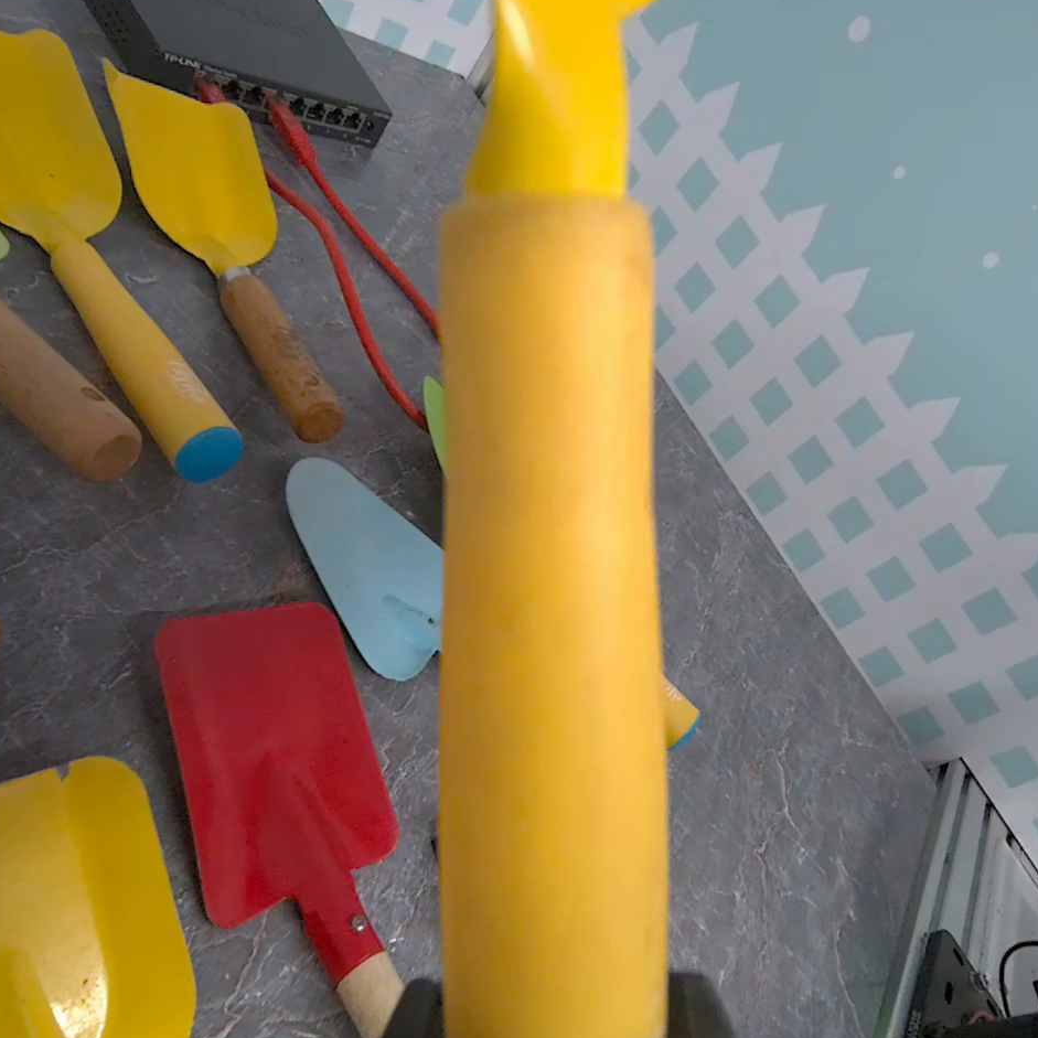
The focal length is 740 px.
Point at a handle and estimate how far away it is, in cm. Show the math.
Location: (549, 654)
Endpoints: (441, 741), (660, 741)
Apparent span = 660 - 441 = 219 px
Physical span ~ 2.1 cm
Depth = focal length * physical span / apparent span = 740 * 2.1 / 219 = 7.1 cm
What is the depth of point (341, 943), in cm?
22.4
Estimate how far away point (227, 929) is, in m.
0.22
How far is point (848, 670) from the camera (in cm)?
59.6
